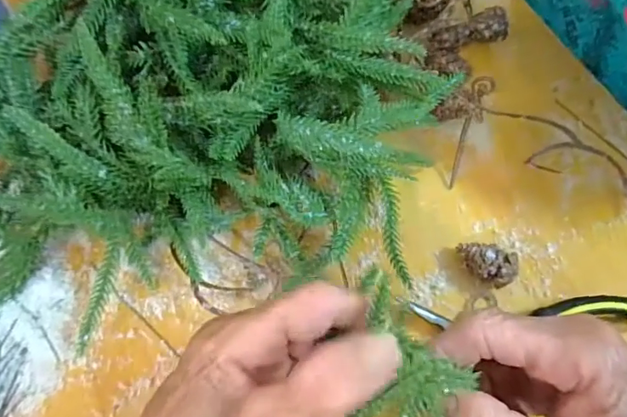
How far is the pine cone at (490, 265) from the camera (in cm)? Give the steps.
Edge pixels: (455, 247), (518, 274)
Actual span: about 4.0 cm
Span in pixels = sqrt((518 - 455)^2 + (274 - 247)^2) = 69 px
Focal length: about 500 px
Depth = focal length * actual span / span in pixels = 500 * 4.0 / 69 = 29.0 cm
